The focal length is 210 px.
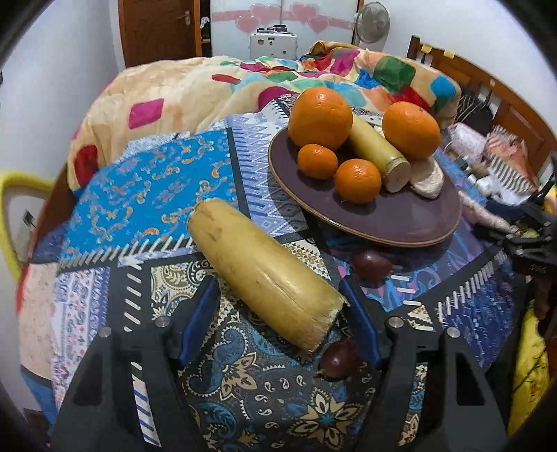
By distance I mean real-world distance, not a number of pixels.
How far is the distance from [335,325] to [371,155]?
0.471 feet

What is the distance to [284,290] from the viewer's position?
0.303 feet

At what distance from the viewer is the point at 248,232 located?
112 mm

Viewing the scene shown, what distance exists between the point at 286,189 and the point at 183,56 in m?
2.56

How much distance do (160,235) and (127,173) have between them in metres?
0.12

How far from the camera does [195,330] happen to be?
0.246ft

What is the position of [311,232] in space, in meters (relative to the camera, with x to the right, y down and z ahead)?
(0.023, 0.006, 0.153)

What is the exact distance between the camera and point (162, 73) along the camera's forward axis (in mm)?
466

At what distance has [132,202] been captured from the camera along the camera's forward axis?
0.17 m

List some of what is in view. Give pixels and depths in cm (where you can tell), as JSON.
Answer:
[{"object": "brown wooden door", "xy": [160, 31]}, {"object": "patterned cloth", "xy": [139, 187], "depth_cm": 18.2}]

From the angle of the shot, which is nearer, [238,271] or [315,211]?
[238,271]

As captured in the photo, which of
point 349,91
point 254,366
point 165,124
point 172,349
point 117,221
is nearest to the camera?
point 172,349

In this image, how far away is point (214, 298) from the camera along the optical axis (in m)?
0.10

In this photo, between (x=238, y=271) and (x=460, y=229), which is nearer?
(x=238, y=271)

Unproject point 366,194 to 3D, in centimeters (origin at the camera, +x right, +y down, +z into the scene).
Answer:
(6.3, -2.2, 14.5)

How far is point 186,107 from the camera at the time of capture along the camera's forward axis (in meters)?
0.38

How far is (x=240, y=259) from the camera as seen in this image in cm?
10.3

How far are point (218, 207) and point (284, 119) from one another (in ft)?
0.92
